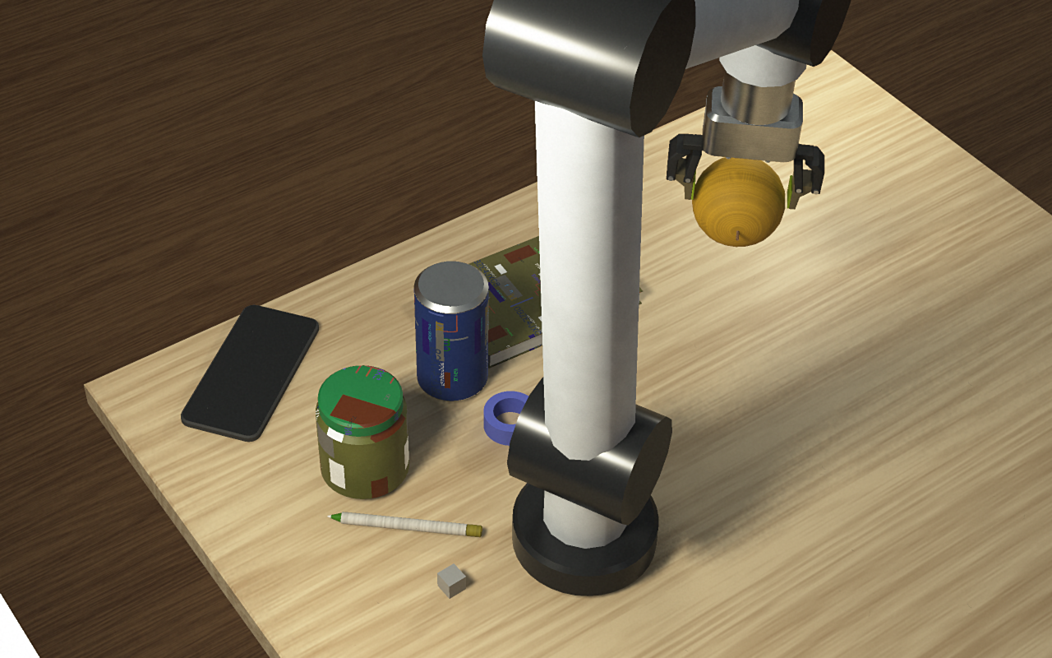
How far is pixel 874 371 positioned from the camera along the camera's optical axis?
1713 mm

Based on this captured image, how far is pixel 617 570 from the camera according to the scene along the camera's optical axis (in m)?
1.504

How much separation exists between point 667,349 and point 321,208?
4.247 ft

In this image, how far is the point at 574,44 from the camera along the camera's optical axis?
1.102 m

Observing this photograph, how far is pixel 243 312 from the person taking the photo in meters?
1.740

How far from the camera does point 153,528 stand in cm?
245.8

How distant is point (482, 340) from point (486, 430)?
8.2cm

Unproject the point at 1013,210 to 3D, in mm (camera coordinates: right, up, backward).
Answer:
(502, 121, -1877)

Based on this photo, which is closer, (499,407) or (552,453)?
(552,453)

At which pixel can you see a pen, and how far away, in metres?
(408, 524), 1.562 metres

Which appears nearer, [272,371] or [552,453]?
[552,453]

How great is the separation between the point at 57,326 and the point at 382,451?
1314mm

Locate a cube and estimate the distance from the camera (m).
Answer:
(451, 581), 1.511 m

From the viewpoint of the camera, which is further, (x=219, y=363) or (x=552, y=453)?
(x=219, y=363)

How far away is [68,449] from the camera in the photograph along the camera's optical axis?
2.553 meters

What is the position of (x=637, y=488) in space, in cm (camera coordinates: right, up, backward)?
(8.9, -12.8, -145.6)

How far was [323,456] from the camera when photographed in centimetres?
157.3

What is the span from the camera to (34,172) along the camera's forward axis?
9.736ft

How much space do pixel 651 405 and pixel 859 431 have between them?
19.0 cm
